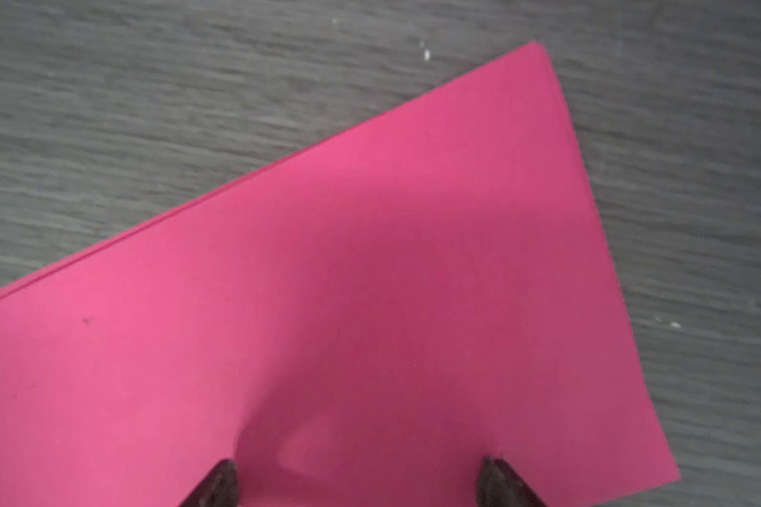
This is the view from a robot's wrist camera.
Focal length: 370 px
[INFO] measured fingertip distance to the paper at (364, 323) (inches): 1.5
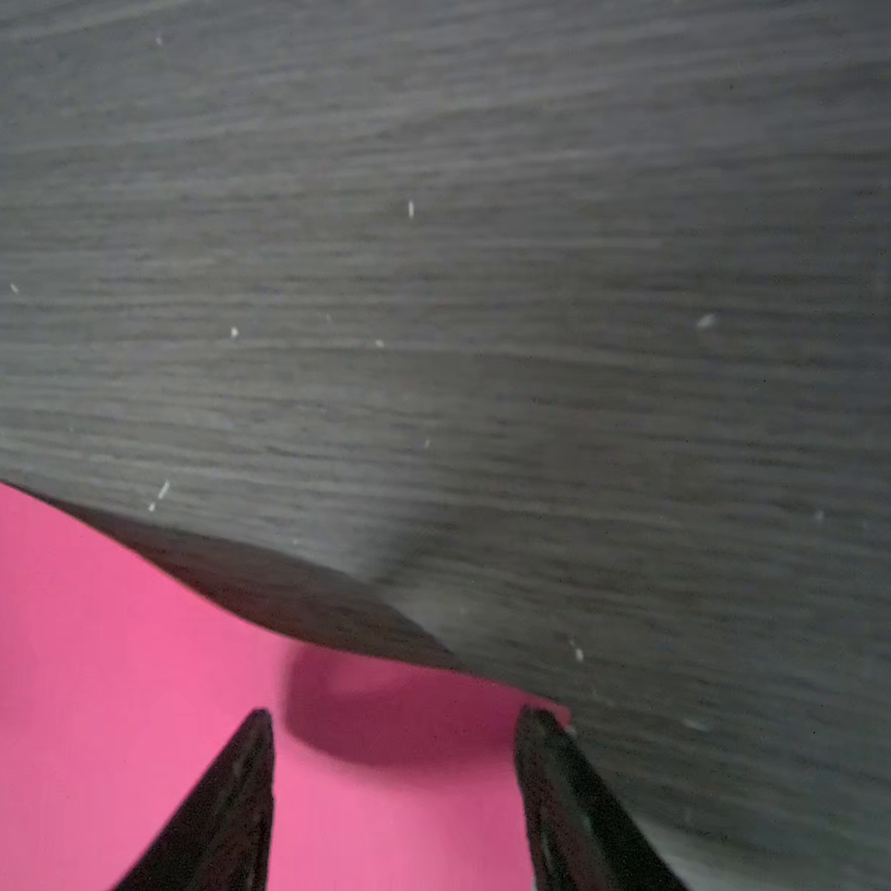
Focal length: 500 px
[INFO] measured fingertip distance to the pink paper at (37, 688) (inches): 4.2
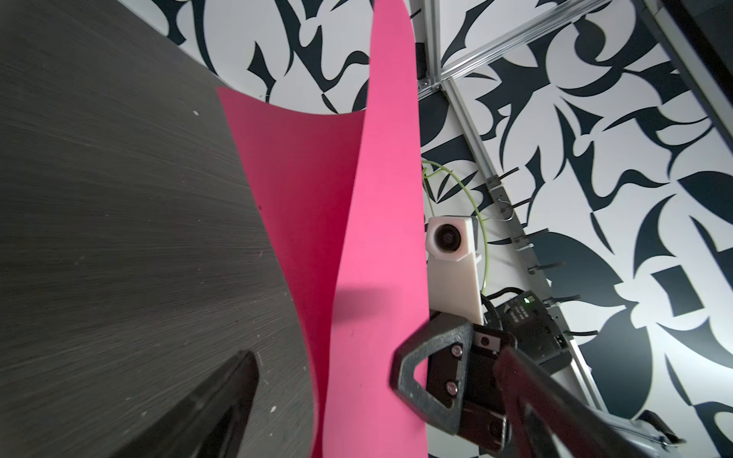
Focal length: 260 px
[INFO] measured fingertip distance to the pink paper at (375, 299) (inches): 0.9
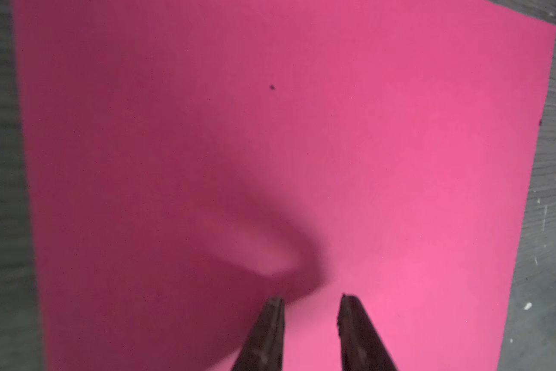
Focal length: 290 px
[INFO] measured fingertip distance to the pink paper at (284, 108) (inches): 2.5
